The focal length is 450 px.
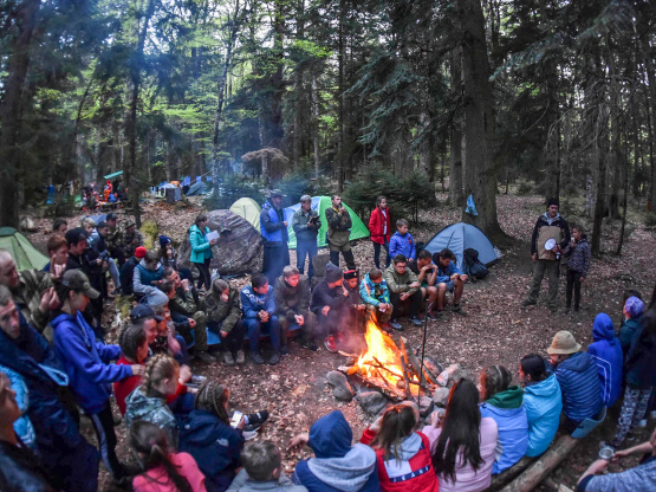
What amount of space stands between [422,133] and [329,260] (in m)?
4.65

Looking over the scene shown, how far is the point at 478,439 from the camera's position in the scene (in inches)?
142

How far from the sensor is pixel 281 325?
21.1 feet

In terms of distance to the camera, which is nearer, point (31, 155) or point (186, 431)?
point (186, 431)

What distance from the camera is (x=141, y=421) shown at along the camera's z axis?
298 centimetres

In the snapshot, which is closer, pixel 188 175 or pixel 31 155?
pixel 31 155

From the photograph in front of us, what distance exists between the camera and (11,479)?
8.91 ft

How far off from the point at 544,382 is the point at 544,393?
0.10 meters

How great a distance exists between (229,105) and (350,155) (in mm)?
6246

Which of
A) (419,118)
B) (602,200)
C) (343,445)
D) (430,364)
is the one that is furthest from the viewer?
(419,118)

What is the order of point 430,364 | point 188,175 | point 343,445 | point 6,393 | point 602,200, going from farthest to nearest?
point 188,175
point 602,200
point 430,364
point 343,445
point 6,393

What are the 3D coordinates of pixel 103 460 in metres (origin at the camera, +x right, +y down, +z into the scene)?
(-1.97, 1.90, 4.21)

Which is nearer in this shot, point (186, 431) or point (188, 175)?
point (186, 431)

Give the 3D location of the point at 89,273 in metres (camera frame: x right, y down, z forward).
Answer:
(-3.50, 0.40, 6.97)

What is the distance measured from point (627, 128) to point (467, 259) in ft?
13.0

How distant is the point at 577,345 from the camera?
177 inches

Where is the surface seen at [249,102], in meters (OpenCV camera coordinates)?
(-3.46, -6.45, 20.47)

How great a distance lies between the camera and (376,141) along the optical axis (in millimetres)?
12270

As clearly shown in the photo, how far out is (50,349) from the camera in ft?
11.7

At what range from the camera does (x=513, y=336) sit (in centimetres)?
729

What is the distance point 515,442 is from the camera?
398 centimetres

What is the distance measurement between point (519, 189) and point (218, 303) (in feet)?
75.3

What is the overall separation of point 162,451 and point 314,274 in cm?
594
